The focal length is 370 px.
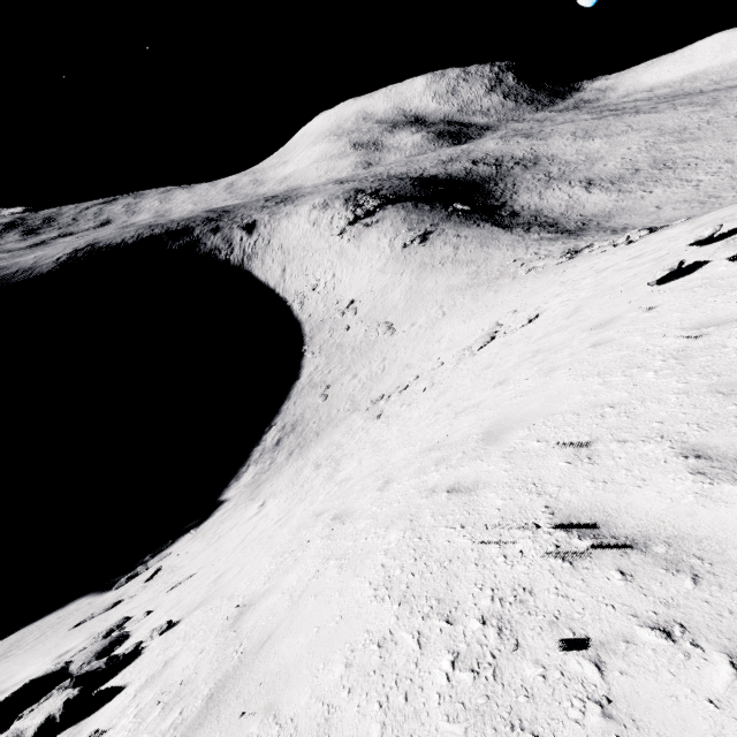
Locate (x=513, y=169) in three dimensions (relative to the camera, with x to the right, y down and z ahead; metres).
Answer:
(29.61, -40.70, 75.50)

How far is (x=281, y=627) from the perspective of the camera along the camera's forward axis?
143 inches

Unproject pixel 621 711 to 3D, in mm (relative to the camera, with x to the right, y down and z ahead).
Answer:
(1142, 1548, 1665)

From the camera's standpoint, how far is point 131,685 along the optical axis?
4809mm

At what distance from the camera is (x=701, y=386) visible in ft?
12.3

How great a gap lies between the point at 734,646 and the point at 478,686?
1229 millimetres

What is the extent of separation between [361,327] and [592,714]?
4419 centimetres

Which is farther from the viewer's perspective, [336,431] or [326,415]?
[326,415]

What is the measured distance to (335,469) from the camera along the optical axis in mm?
17766

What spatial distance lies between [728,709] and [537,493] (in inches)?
74.7

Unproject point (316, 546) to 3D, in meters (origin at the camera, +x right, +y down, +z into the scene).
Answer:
(-0.84, 2.84, 5.89)

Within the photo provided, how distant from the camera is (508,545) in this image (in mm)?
2951

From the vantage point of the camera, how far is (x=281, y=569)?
5.95 meters

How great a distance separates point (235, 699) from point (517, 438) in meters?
3.75

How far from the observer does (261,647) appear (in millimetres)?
3438

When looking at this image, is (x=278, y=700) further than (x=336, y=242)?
No

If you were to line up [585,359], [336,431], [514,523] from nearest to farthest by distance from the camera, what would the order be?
[514,523]
[585,359]
[336,431]

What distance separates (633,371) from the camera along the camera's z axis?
478cm

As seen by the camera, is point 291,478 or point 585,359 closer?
point 585,359

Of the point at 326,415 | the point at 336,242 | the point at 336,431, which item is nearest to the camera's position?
the point at 336,431

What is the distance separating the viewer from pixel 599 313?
868cm

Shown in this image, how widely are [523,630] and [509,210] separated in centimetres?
6379

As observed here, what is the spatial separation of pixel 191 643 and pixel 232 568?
16.3 ft
